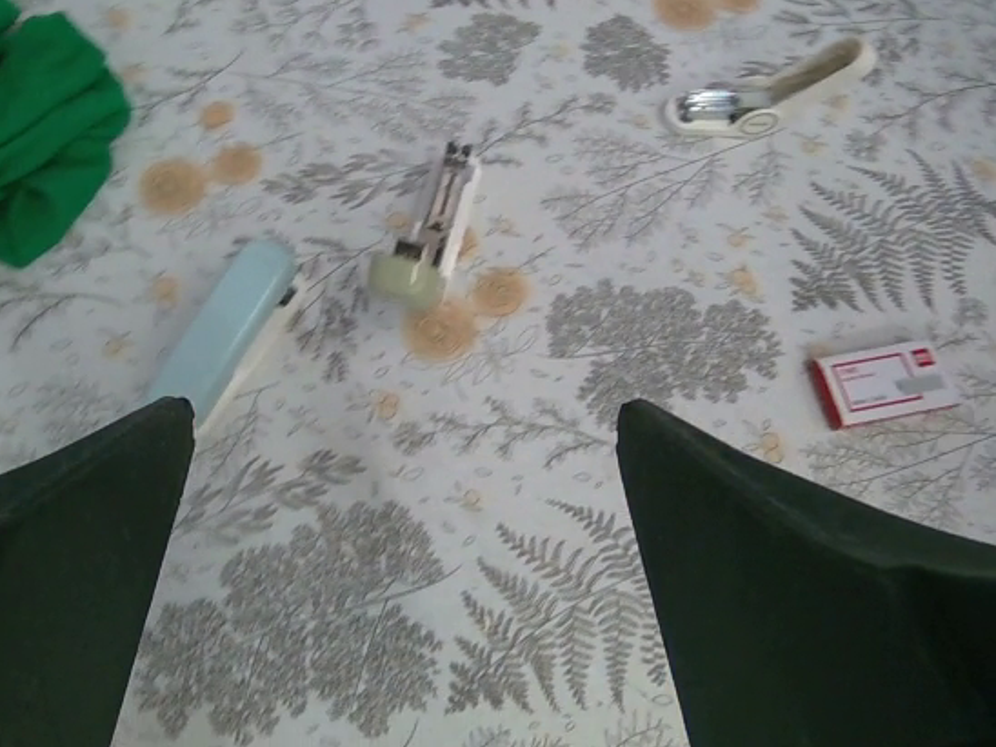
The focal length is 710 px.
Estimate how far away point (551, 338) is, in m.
0.393
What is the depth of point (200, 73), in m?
0.450
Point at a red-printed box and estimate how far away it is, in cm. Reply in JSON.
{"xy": [893, 380], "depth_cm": 37.7}
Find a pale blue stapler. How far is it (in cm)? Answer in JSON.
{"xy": [255, 302], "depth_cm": 35.3}
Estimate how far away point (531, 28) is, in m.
0.469
